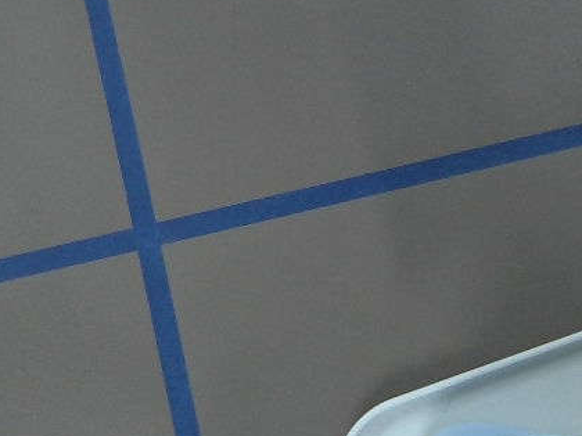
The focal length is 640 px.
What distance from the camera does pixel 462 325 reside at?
269 millimetres

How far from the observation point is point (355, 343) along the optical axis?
26.9 centimetres

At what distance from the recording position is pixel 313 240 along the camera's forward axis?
275 millimetres

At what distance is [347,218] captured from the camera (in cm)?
27.7

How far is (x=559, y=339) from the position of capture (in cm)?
26.1

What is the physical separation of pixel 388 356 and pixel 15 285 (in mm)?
158

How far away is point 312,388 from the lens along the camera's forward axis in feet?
0.875

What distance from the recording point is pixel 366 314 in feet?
0.888

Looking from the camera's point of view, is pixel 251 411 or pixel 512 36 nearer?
pixel 251 411

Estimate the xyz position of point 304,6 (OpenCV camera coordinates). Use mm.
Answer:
(6, -94, 290)

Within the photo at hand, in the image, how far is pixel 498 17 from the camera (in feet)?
0.948

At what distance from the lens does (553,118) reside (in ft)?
0.925

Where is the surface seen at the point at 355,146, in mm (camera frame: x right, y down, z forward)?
(28, -31, 281)

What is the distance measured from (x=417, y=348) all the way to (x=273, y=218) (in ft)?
0.271

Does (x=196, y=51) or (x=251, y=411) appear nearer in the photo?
(x=251, y=411)

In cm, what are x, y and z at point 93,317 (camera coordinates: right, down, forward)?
(-8.2, 4.2, 27.2)

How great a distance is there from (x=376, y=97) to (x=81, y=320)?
157 millimetres

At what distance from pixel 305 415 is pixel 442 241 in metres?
0.094

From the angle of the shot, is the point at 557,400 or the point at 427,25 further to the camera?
the point at 427,25

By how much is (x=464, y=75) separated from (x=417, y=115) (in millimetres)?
28

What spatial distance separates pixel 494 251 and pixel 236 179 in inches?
4.55
